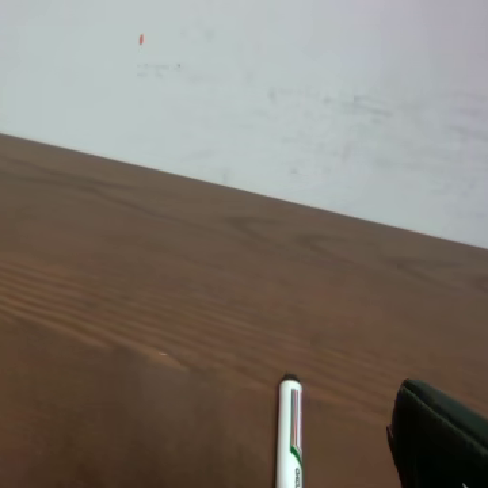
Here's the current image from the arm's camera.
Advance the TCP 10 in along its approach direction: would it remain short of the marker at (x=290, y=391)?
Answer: Nope.
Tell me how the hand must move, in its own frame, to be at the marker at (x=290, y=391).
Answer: Right by 75 mm, down by 153 mm, forward by 158 mm.
